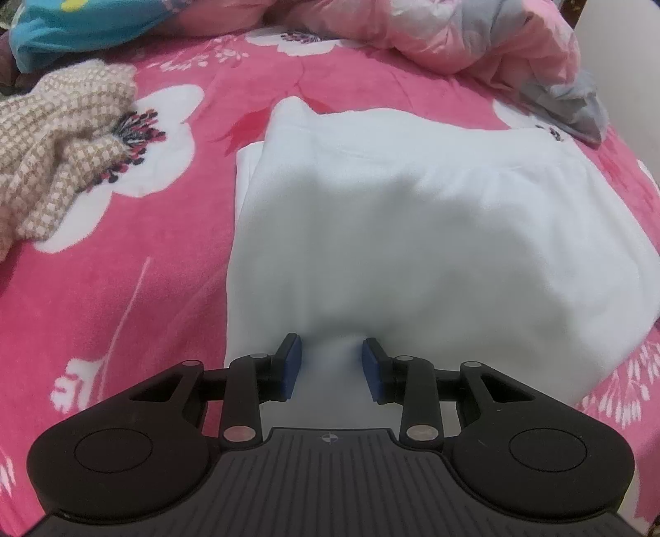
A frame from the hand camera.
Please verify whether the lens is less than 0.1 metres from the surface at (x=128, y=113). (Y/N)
N
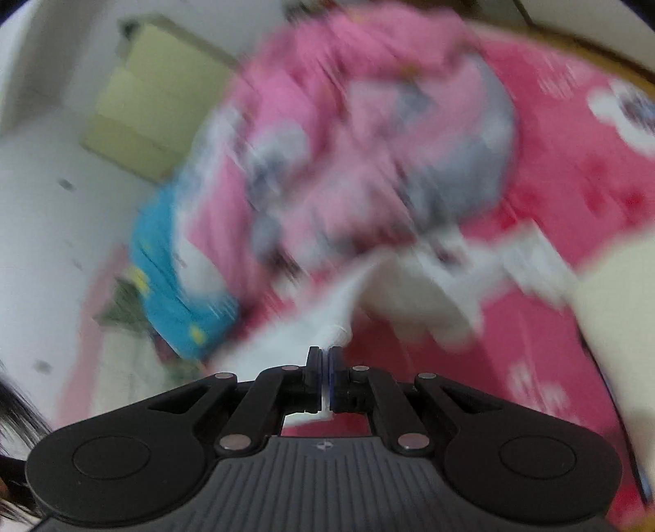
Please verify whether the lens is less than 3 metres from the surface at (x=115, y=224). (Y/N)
Y
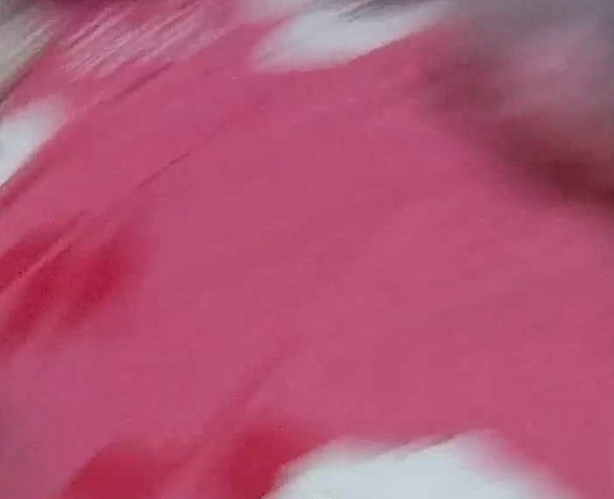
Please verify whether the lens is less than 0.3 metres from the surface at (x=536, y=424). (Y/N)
Y
